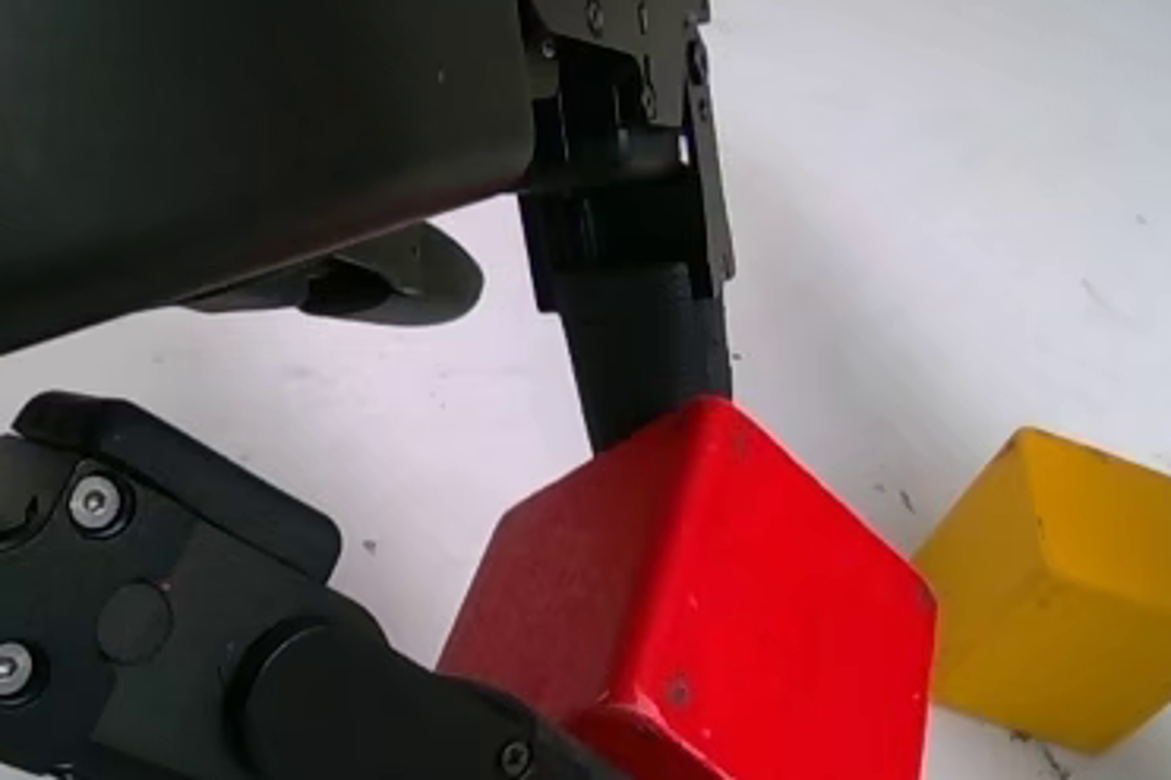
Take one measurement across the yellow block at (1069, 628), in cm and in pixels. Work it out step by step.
Physical size ≈ 6.3 cm
Edges: (1031, 738), (1129, 461)
Apparent size = √((1129 − 1031)² + (738 − 461)²) = 294 px
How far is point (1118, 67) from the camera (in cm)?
51.4
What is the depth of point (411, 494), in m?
0.268
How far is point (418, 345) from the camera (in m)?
0.292
